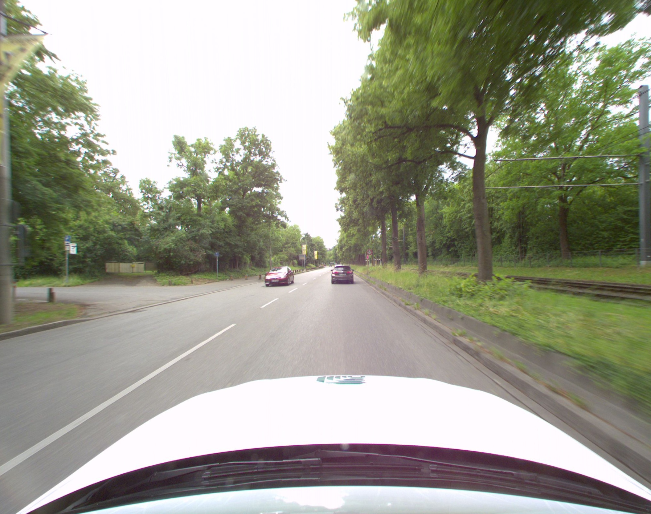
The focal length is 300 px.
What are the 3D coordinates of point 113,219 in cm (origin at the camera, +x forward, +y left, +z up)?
(2719, 1865, 327)

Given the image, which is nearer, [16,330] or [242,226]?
[16,330]

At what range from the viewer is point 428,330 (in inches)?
263

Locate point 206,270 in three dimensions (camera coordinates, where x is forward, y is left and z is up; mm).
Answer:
(31023, 12093, -1370)

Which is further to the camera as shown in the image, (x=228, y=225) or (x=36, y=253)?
(x=228, y=225)

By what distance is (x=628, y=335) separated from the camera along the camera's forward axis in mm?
3765

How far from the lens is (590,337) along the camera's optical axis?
3588 mm

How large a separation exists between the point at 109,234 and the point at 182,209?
861 cm

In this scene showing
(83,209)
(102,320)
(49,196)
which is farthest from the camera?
(83,209)

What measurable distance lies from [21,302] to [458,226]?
4372 cm

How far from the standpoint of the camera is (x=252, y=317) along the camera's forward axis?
868cm

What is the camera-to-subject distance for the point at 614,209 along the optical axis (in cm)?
2238

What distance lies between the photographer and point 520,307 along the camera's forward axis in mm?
5808

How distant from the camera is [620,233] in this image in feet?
65.9

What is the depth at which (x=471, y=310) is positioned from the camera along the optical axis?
266 inches

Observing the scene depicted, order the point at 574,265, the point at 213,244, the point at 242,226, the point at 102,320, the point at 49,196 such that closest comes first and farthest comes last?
the point at 102,320
the point at 49,196
the point at 574,265
the point at 213,244
the point at 242,226

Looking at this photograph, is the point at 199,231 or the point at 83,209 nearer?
the point at 83,209

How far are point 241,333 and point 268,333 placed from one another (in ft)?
1.91

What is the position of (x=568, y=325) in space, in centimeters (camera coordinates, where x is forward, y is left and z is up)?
(464, -391, -109)

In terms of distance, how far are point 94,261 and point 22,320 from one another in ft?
64.7

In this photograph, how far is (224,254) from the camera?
32.7 meters

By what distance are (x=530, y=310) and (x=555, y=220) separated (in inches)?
1074

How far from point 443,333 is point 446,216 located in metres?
41.8
